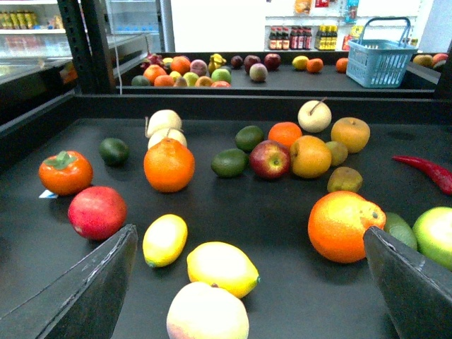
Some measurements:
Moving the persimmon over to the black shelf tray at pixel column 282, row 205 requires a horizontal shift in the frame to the right.
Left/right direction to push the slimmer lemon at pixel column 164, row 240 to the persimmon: left.
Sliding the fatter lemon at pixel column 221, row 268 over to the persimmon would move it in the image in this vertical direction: up.
